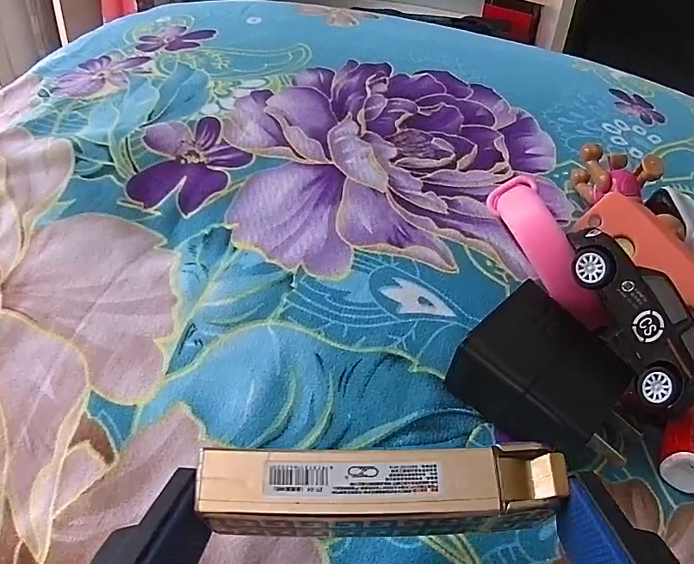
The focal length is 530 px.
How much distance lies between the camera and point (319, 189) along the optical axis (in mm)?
251

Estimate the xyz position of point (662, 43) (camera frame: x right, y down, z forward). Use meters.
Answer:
(0.737, -0.594, 1.011)

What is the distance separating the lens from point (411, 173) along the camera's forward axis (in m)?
0.265

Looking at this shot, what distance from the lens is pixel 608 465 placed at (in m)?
0.158

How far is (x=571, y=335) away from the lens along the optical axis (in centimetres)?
16.0

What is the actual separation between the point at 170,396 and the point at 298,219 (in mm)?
102

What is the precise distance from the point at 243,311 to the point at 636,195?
0.180 meters

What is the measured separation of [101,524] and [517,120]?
0.306 meters

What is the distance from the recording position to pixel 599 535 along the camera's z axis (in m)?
0.081

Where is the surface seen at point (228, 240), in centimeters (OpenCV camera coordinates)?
(-5.2, -1.8, 22.7)

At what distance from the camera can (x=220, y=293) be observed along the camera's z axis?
20.4cm

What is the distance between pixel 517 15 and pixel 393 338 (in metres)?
1.370

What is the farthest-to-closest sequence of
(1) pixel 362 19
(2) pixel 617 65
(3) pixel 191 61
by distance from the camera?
(2) pixel 617 65 → (1) pixel 362 19 → (3) pixel 191 61

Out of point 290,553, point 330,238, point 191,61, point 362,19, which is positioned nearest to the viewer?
point 290,553

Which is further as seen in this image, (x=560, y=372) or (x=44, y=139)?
(x=44, y=139)

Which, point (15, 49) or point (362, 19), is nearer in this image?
point (362, 19)

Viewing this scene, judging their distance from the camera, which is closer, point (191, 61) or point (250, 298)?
point (250, 298)

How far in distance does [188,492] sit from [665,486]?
0.519ft

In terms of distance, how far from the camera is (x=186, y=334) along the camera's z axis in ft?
0.621

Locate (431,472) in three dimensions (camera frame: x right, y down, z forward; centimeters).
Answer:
(1.7, 3.9, 10.3)

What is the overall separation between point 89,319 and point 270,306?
7.4cm

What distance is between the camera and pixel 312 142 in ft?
0.908

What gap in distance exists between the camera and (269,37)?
38.7 centimetres
